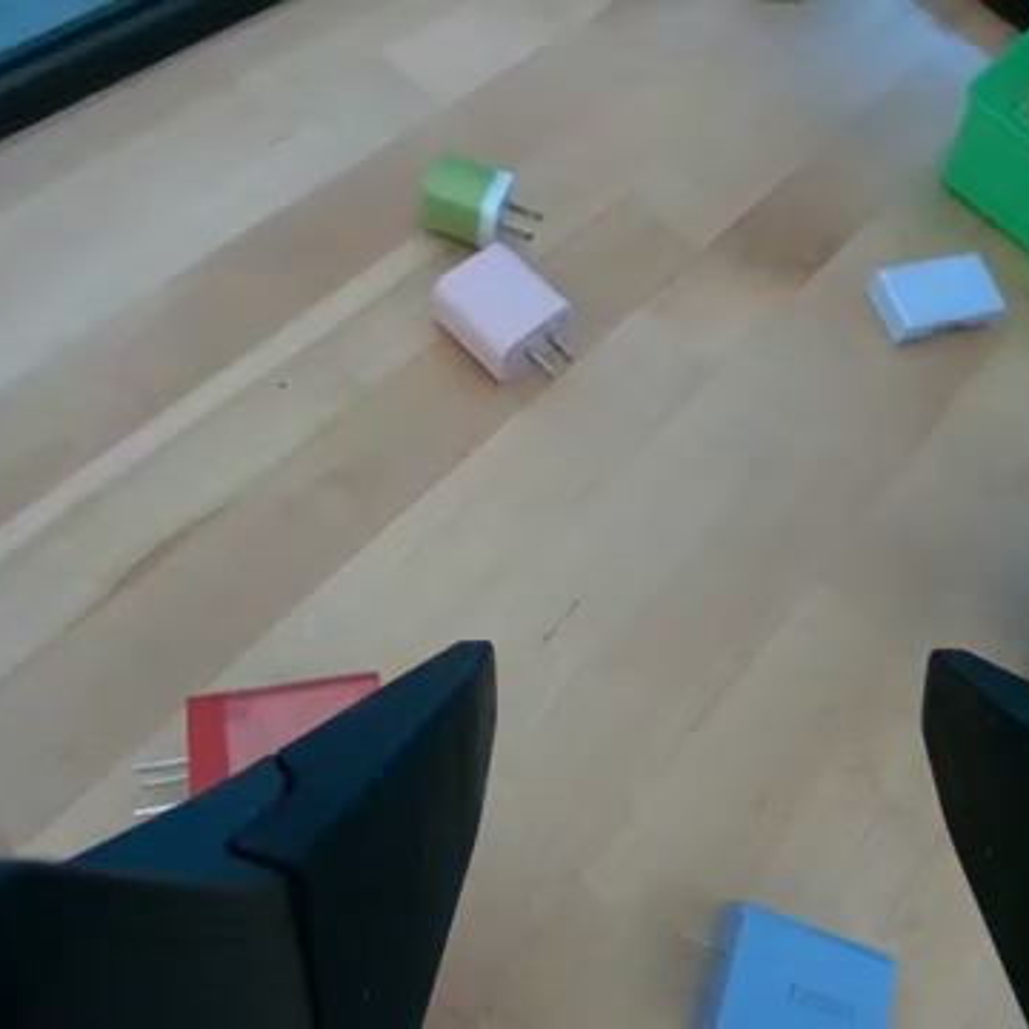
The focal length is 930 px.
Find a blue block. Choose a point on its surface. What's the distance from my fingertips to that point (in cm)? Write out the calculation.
Where the fingertips would meet: pixel (705, 685), depth ≈ 11.0 cm
Blue block: pixel (798, 981), depth ≈ 29.6 cm
Forward = object depth - fingertip depth = 29.6 - 11.0 = 18.6 cm
Right of the fingertips ≈ 4.7 cm
Down from the fingertips ≈ 12.8 cm
Total distance = sqrt(forward^2 + right^2 + down^2) = sqrt(18.6^2 + 4.7^2 + 12.8^2) = 23.1 cm
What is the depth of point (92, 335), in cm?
36.2
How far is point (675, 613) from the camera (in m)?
0.370
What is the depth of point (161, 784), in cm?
30.3
